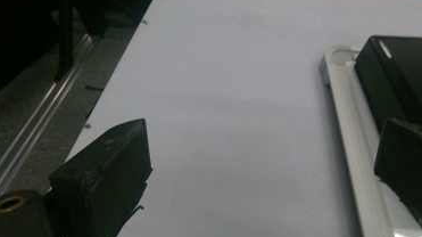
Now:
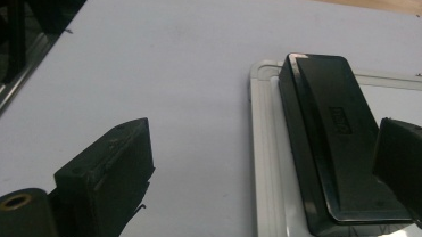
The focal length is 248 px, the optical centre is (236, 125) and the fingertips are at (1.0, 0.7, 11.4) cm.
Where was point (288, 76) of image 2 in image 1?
[371, 58]
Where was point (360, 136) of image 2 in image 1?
out of view
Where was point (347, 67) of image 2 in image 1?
out of view
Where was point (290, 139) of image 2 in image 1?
[377, 121]
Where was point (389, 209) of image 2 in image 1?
out of view
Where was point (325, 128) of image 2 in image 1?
out of view
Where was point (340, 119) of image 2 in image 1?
out of view
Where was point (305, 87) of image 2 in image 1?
[394, 67]
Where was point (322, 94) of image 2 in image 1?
[413, 75]
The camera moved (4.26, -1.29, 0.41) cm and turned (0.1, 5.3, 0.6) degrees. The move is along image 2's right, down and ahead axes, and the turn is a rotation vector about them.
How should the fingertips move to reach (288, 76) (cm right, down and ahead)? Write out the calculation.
Match in image 1: (371, 58)
Lens distortion: small
Without the rotation = (371, 58) rotated by (-0.1, -5.3, -0.6) degrees = (342, 60)
Parallax in x = 342 − 288 = 54 px
Pixels from centre = 342 − 236 = 106 px
Depth = (focal length × move right − pixels from centre × move ahead) ÷ parallax = (248 × 4.26 − 106 × 0.41) ÷ 54 = (1056.48 − 43.46) ÷ 54 = 1013.02 ÷ 54 = 18.8 cm
Right of the camera = (x − centre x) × depth ÷ focal length = (288 − 236) × 18.8 ÷ 248 = 3.9 cm
Down from the camera = (y − centre y) × depth ÷ focal length = (76 − 125) × 18.8 ÷ 248 = -3.7 cm
From the fingertips = (right, down, depth) − fingertips = (3.9, -3.7, 18.8) − (1.0, 0.7, 11.4) = (2.9, -4.4, 7.4) cm
Is that point where the fingertips would close? no
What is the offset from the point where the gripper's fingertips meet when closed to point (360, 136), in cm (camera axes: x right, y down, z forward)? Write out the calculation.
Match in image 1: out of view, so can't triangulate
Depth by eye ≈ 14.8 cm
Right of the camera = (x − centre x) × depth ÷ focal length = (360 − 236) × 14.8 ÷ 248 = 7.4 cm
Down from the camera = (y − centre y) × depth ÷ focal length = (136 − 125) × 14.8 ÷ 248 = 0.7 cm
From the fingertips = (right, down, depth) − fingertips = (7.4, 0.7, 14.8) − (1.0, 0.7, 11.4) = (6.4, 0.0, 3.4) cm
Is that point where the fingertips would close? no
